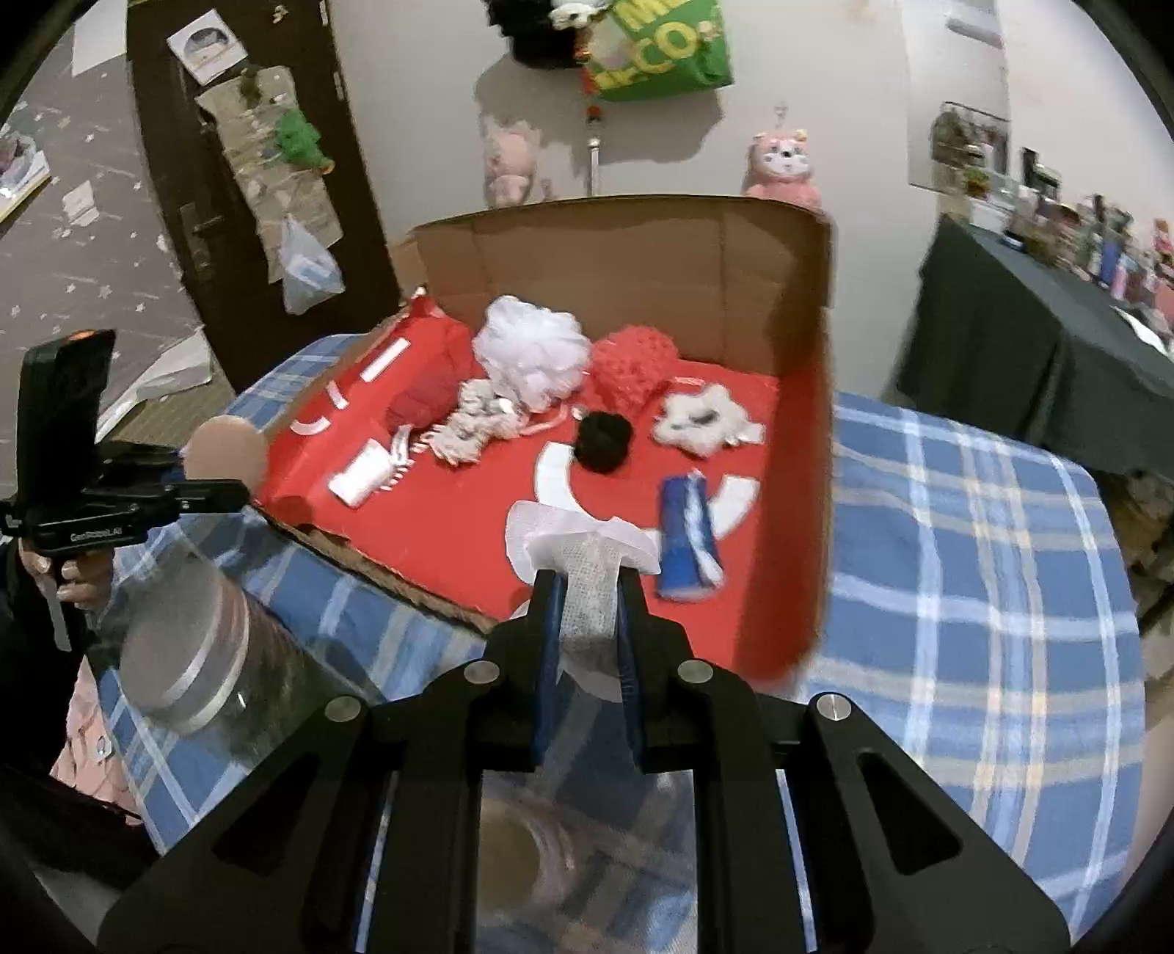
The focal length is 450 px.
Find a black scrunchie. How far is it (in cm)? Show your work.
Location: (605, 435)
Edges: (595, 472), (610, 413)
Apparent size = sqrt((610 - 595)^2 + (472 - 413)^2) = 61 px
True size: about 3.7 cm
Distance from the camera = focal length * true size / apparent size = 450 * 3.7 / 61 = 27.3 cm
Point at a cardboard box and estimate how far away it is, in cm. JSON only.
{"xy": [735, 276], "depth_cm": 29.1}
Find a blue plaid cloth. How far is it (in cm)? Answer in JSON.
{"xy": [935, 610], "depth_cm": 17.2}
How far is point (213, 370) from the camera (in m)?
0.949
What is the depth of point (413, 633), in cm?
20.7
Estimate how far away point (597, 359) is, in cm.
29.4
